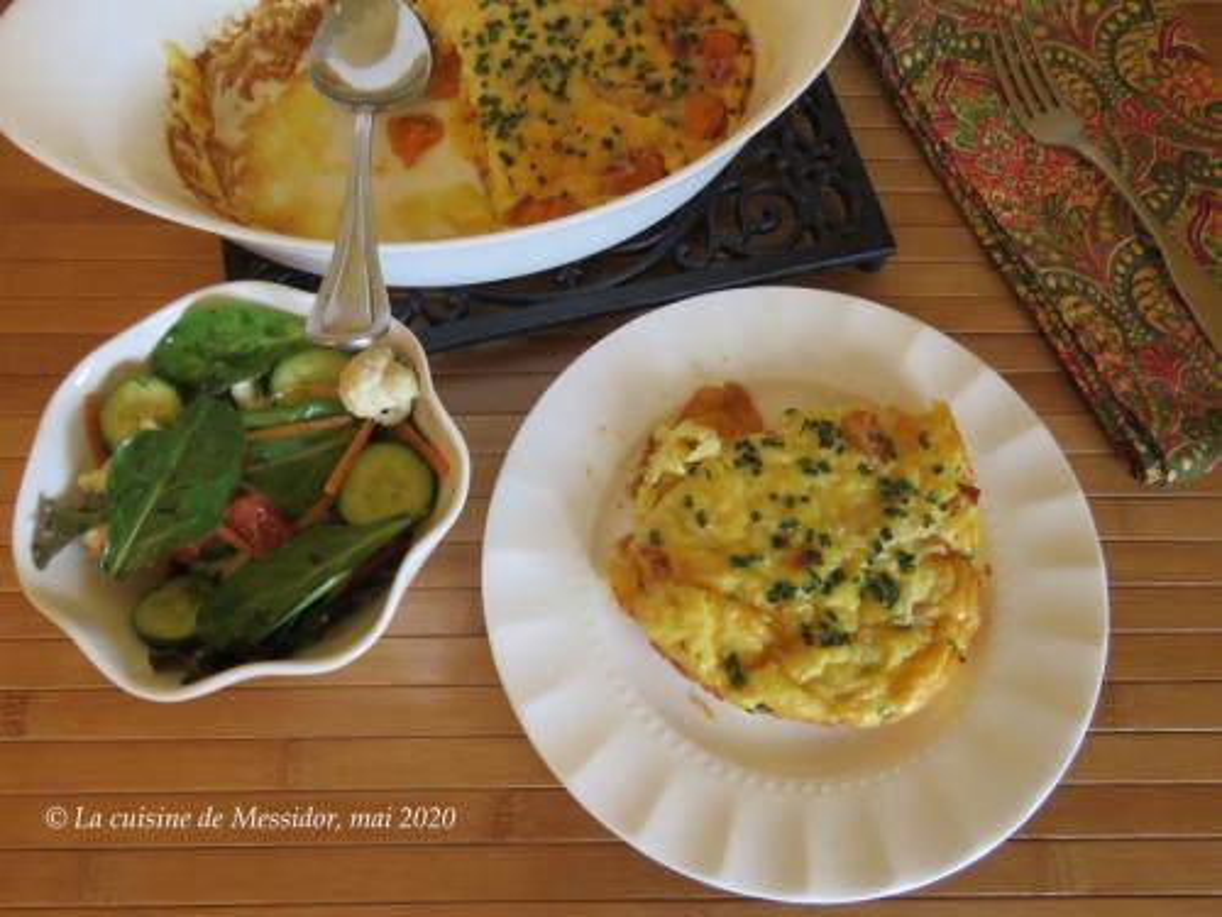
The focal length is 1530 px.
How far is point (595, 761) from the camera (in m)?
0.529
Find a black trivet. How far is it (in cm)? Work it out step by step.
Position in the image: (683, 250)
Edges: (228, 275), (868, 187)
Span in the image = √((868 - 228)² + (275 - 187)²) = 646 px
Real span ≈ 26.5 cm
Distance = focal length · real span / span in the image = 1530 · 26.5 / 646 = 62.8 cm
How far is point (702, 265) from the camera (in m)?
0.624
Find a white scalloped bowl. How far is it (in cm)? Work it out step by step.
Position in the image: (111, 597)
Edges: (13, 553), (468, 475)
Span in the image = √((468 - 13)² + (553 - 475)²) = 462 px
Real span ≈ 15.1 cm
Distance = focal length · real span / span in the image = 1530 · 15.1 / 462 = 50.0 cm
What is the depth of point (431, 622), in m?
0.577
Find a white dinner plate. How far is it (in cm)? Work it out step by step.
Position in the image: (773, 764)
Edges: (529, 416), (1037, 803)
Span in the image = √((1037 - 529)² + (803 - 416)²) = 639 px
Real span ≈ 22.9 cm
Distance = focal length · real span / span in the image = 1530 · 22.9 / 639 = 54.8 cm
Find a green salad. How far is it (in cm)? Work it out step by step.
Position in the image: (248, 487)
Edges: (42, 566), (409, 370)
Span in the image = √((409 - 42)² + (566 - 370)²) = 416 px
Real span ≈ 14.0 cm
Distance = focal length · real span / span in the image = 1530 · 14.0 / 416 = 51.5 cm
